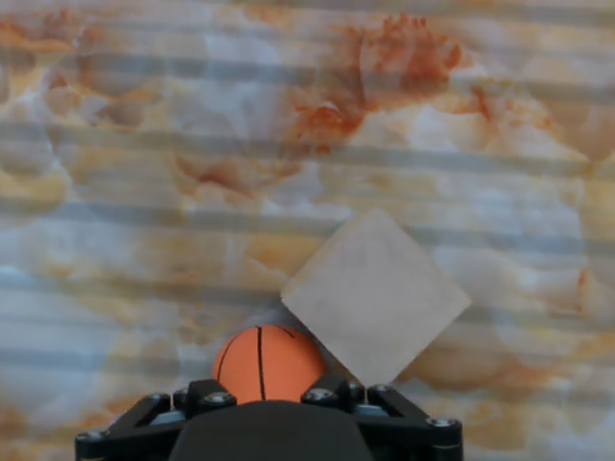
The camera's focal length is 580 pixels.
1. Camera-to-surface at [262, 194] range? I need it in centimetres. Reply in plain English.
It's roughly 30.8 centimetres from the lens.
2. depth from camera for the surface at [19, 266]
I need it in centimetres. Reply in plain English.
Its depth is about 30.1 centimetres.
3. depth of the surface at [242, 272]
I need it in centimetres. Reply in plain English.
30.8 centimetres, roughly.
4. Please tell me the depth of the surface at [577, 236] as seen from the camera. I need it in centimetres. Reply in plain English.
Roughly 31.7 centimetres.
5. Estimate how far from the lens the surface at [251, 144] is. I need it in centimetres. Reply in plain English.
30.7 centimetres from the camera.
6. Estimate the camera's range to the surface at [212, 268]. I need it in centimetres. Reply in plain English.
30.7 centimetres, roughly.
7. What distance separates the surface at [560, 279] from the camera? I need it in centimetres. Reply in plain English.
Its depth is about 31.7 centimetres.
